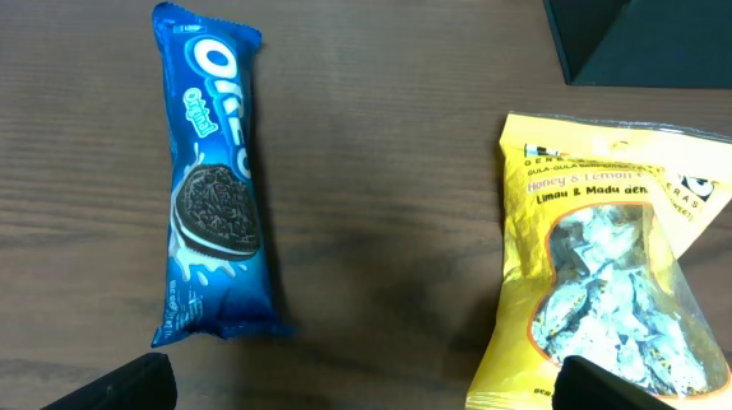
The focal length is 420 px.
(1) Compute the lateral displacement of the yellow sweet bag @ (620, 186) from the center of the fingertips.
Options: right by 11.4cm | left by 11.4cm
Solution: right by 11.4cm
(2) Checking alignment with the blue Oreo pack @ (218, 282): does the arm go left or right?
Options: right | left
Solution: left
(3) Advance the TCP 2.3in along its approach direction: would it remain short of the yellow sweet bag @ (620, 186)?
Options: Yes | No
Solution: Yes
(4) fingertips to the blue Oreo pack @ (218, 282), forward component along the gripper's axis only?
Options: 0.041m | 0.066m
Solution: 0.066m
